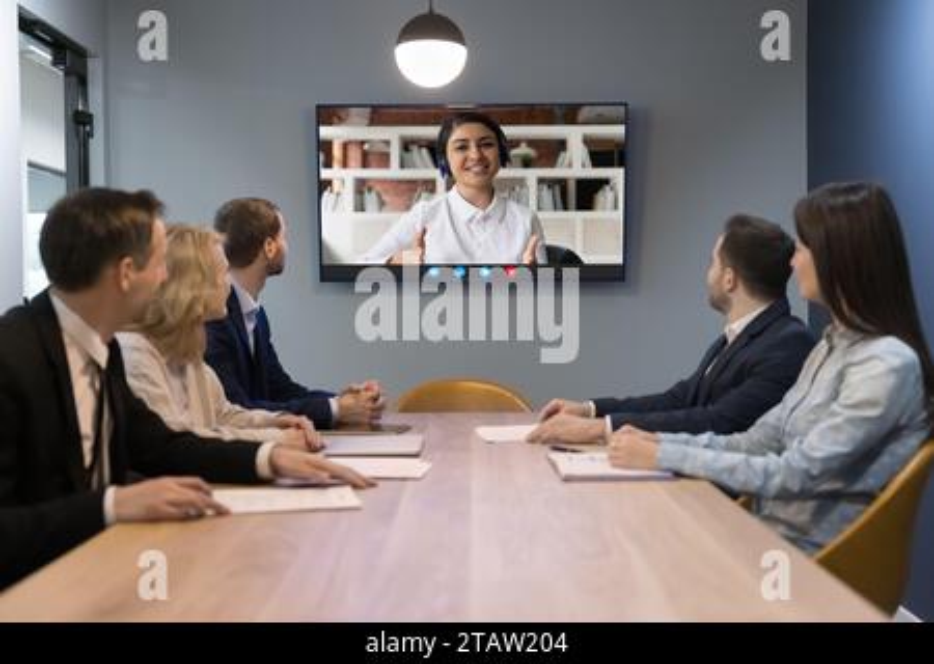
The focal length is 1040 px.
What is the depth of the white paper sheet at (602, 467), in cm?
207.3
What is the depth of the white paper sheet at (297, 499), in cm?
178.7
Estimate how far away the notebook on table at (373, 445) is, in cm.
247.3
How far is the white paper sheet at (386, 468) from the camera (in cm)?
215.8
